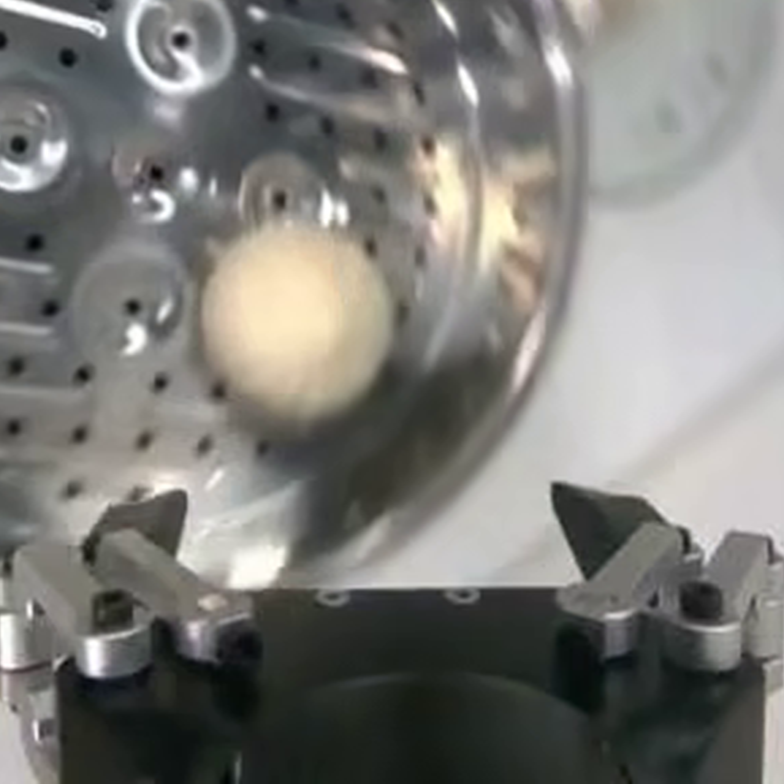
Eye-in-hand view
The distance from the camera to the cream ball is 31.9cm.
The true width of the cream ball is 7.2cm.
